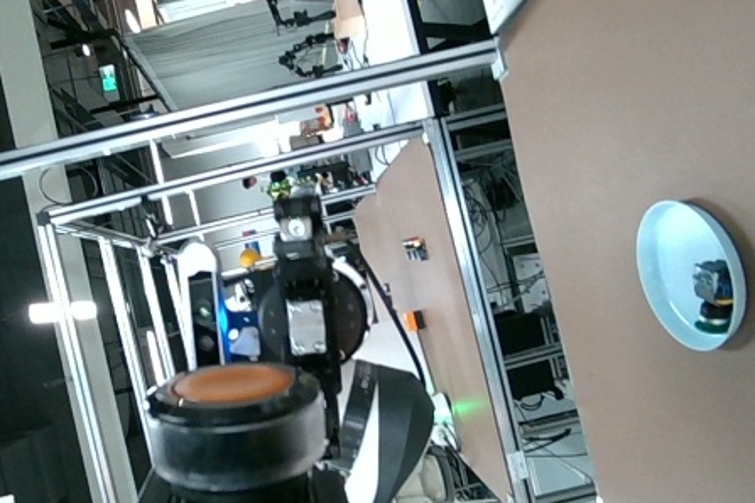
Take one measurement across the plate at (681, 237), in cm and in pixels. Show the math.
Physical span ≈ 18.0 cm
Edge pixels: (667, 201), (716, 347)
Apparent span = √((716 - 667)² + (347 - 201)²) = 154 px
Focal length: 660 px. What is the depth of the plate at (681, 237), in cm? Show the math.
Distance from the camera = focal length × physical span / apparent span = 660 × 18.0 / 154 = 77.1 cm
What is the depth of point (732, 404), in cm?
76.9
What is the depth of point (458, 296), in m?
1.985
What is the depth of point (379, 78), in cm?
123.8
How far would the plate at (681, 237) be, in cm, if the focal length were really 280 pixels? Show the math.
Distance from the camera = focal length × physical span / apparent span = 280 × 18.0 / 154 = 32.7 cm
